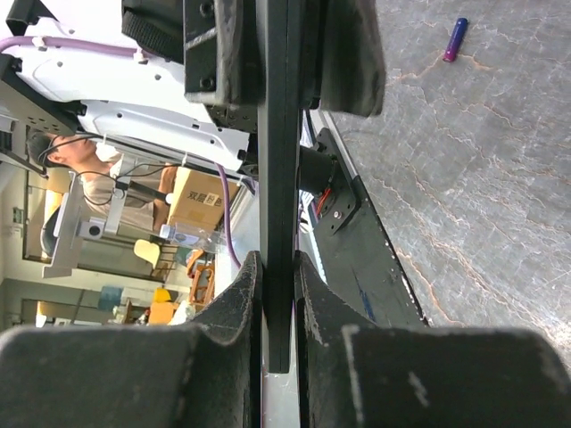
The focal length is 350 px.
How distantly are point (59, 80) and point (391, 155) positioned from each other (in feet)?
1.176

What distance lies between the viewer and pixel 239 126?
331mm

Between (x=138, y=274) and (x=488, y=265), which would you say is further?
(x=138, y=274)

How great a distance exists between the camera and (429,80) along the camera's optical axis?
390 mm

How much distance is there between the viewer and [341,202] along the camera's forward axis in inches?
18.71

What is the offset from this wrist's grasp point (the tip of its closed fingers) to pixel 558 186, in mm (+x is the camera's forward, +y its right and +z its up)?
(92, 195, 38)

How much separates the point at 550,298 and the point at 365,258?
0.200 meters

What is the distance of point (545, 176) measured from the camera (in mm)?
251

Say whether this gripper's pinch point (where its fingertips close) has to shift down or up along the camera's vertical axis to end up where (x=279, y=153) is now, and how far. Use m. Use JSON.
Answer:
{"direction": "up", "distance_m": 0.035}

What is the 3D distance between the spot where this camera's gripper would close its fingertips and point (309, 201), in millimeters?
430

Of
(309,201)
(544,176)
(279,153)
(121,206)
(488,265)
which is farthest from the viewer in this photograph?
(121,206)

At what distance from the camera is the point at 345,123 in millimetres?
540

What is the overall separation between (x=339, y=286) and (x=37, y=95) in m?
0.392

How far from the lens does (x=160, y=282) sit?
18.682 ft

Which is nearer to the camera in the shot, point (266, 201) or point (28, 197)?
point (266, 201)

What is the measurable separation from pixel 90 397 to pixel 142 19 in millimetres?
258

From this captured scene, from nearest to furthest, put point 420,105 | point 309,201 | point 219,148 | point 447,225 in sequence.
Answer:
point 447,225
point 420,105
point 219,148
point 309,201

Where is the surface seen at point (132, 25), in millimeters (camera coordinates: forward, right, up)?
(231, -102, 127)

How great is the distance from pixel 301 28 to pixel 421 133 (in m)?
0.332

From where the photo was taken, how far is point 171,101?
0.341m

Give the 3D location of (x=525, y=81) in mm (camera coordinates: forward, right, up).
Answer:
(284, 199, 110)

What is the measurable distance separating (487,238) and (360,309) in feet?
0.540

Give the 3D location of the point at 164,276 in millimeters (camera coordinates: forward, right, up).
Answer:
(5740, -1968, -1028)

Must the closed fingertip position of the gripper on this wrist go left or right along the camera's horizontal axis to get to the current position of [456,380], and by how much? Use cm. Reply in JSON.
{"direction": "right", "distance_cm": 1.8}

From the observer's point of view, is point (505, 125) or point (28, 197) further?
point (28, 197)

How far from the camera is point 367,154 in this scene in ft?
1.525

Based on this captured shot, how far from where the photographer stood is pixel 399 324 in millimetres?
342
